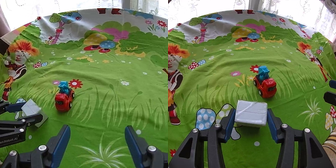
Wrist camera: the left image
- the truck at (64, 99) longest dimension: 6.4 centimetres
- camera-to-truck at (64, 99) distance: 21.2 centimetres
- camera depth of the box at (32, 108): 19.1 centimetres
